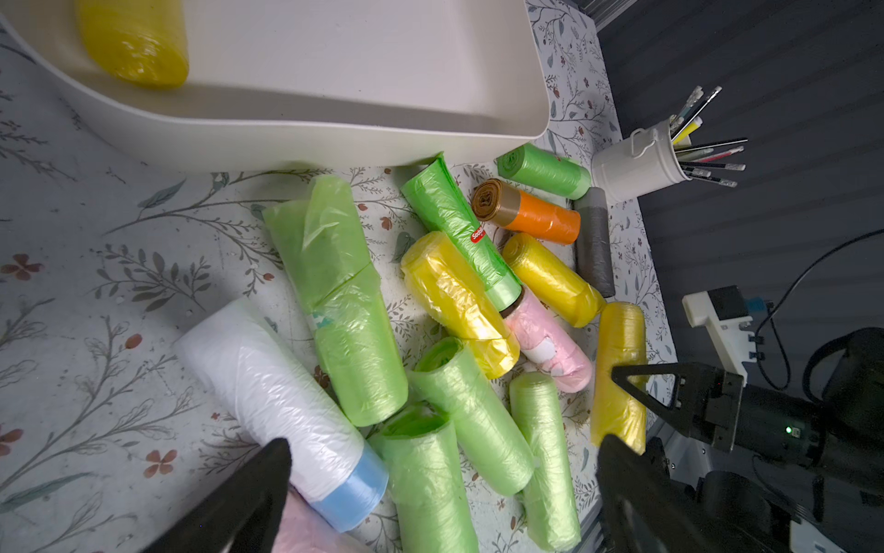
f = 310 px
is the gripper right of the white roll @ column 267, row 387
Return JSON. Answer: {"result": true}
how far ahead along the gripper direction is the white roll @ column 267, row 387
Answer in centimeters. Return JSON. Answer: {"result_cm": 6.3}
